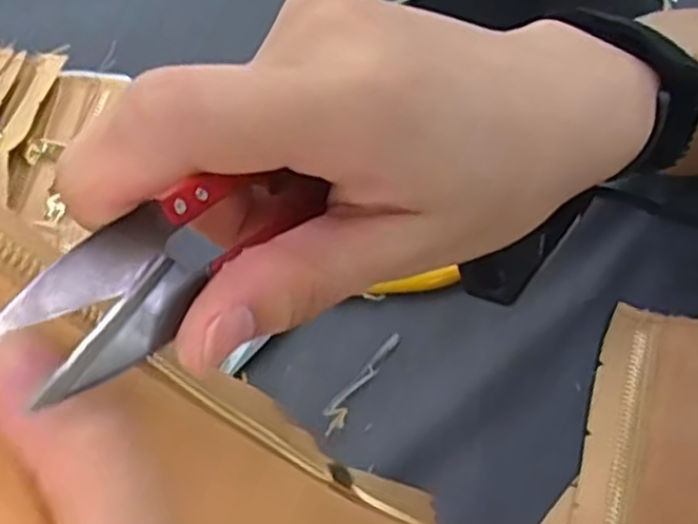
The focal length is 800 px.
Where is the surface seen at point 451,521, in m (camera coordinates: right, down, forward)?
(0.045, 0.113, 0.350)

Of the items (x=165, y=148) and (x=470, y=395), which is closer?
(x=165, y=148)

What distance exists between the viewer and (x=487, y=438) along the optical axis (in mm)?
367

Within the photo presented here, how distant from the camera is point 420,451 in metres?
0.37

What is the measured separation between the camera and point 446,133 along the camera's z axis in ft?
0.52

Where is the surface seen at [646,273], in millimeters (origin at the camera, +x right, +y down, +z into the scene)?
(145, 6, 380)

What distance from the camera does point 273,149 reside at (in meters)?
0.14

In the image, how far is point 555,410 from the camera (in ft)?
1.19

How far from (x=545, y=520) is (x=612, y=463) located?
0.124 feet

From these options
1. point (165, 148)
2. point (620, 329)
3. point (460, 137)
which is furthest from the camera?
point (620, 329)

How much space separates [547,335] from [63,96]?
0.28m

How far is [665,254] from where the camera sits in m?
0.38

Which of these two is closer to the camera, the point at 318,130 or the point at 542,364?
the point at 318,130

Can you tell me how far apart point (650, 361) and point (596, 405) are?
0.104 ft

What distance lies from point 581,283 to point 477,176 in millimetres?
234

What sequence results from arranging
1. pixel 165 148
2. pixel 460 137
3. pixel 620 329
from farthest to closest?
1. pixel 620 329
2. pixel 460 137
3. pixel 165 148

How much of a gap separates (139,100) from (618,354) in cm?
29.0

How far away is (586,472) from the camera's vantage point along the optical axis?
0.35m

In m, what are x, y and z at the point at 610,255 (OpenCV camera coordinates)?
(0.127, -0.003, 0.380)

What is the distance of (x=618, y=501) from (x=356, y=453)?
0.12 m

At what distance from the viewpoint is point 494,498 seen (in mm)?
353

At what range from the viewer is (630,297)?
14.91 inches
